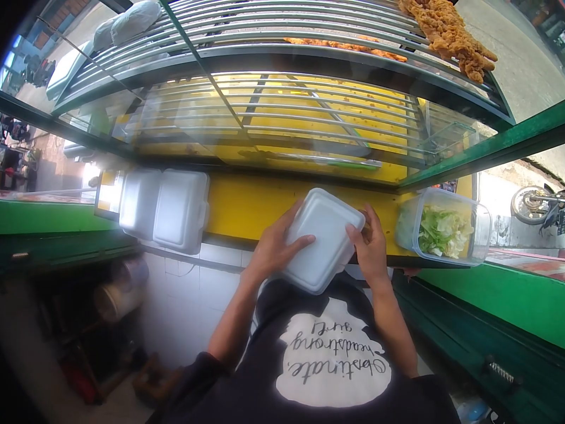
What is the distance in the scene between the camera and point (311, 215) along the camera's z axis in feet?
1.305

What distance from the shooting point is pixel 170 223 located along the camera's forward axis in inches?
17.56

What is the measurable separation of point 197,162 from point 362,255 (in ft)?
1.294

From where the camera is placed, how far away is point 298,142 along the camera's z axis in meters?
0.407

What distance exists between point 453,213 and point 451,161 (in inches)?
10.49

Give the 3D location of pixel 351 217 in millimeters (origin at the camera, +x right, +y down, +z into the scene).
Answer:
(130, 11, 393)

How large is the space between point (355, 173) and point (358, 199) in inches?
2.75

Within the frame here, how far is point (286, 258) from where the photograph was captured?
14.91 inches

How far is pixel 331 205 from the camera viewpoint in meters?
0.399

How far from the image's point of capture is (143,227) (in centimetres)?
44.3

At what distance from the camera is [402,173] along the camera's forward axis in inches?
16.09

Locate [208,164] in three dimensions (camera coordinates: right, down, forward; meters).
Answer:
(-0.167, -0.104, 0.458)

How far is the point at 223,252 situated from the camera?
1406 mm

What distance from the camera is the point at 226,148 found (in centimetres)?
43.6

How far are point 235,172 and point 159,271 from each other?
125.8 centimetres

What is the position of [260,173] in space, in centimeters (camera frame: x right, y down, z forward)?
(-4.8, -8.3, 47.1)
